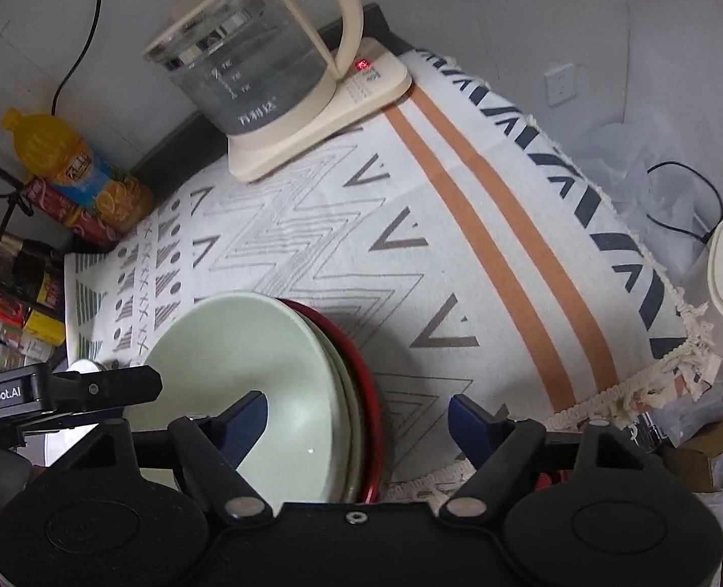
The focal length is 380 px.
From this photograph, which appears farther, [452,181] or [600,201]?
[452,181]

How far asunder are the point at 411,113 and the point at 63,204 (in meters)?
0.515

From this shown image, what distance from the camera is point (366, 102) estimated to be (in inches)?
13.78

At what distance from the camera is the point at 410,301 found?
0.877 ft

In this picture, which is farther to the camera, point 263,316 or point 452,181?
point 452,181

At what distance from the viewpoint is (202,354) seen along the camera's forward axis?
0.211 m

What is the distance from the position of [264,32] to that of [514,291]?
1.014 ft

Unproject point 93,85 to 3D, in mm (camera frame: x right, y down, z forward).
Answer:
(-376, -301, 370)

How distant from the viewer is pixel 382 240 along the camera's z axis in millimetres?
295

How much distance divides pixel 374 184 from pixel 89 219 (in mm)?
460

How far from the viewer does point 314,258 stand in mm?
317

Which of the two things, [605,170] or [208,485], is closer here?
[208,485]

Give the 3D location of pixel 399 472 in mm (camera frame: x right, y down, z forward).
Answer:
(26, 117, 225)

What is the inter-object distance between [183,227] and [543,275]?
1.333ft

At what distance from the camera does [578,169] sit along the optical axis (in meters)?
0.262

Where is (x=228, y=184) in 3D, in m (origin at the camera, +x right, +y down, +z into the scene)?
(-0.160, -0.133, 0.423)

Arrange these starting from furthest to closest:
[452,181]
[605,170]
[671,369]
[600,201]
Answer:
[605,170] > [452,181] > [600,201] > [671,369]

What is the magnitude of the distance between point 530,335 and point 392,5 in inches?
20.02

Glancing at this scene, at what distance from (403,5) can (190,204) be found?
42.6cm

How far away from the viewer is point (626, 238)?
0.217 meters

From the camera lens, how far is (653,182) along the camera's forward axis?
65.6cm

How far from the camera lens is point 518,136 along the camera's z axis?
11.06 inches

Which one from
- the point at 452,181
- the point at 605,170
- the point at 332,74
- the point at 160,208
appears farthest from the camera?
the point at 605,170
